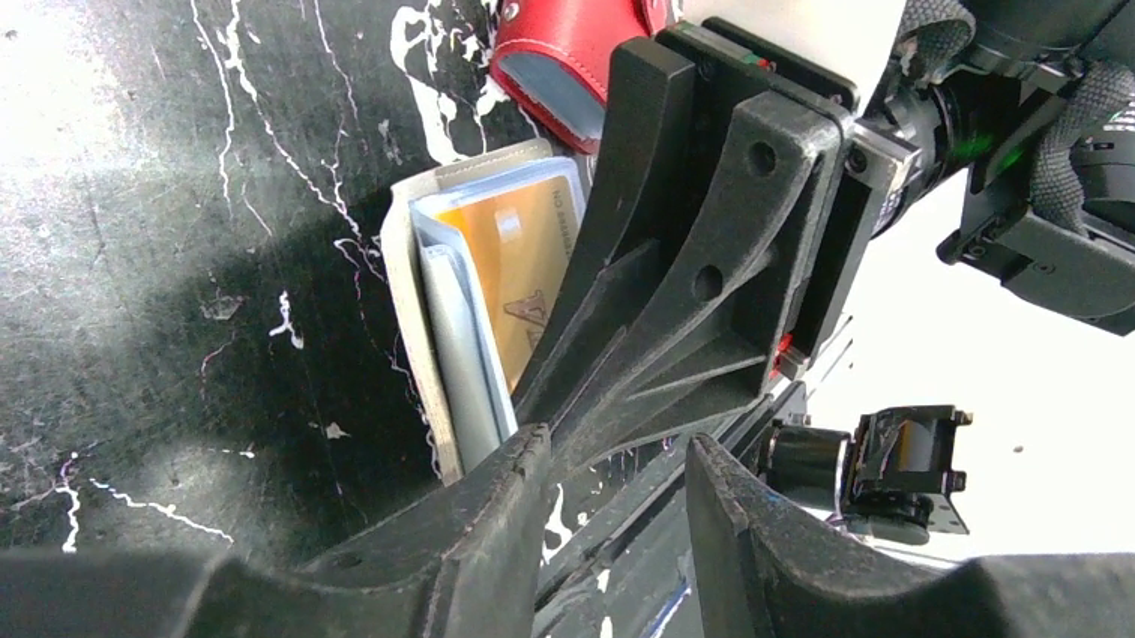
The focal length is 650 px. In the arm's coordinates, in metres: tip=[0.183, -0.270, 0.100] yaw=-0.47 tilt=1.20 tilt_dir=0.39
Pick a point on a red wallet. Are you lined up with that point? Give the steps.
Red wallet: pixel (559, 36)
Spot straight below the gripper: (356, 409)
Offset right in the image ≈ 0.059 m
Offset up in the image ≈ 0.122 m
Image right, in the arm's axes = (cos(yaw), sin(yaw)) = (cos(-0.47), sin(-0.47)) = (0.892, -0.453)
Image up, in the arm's axes = (-sin(yaw), cos(yaw)) = (0.453, 0.892)
Move = offset right · image right + offset up · image up = 0.059 · (0.892, -0.453) + 0.122 · (0.453, 0.892) = (0.108, 0.082) m
Goal = tip + move = (0.183, -0.270) + (0.108, 0.082) = (0.291, -0.188) m
Distance to move = √(0.108² + 0.082²) = 0.136 m
Lined up (within 0.02 m)? 0.136 ≥ 0.02, so no
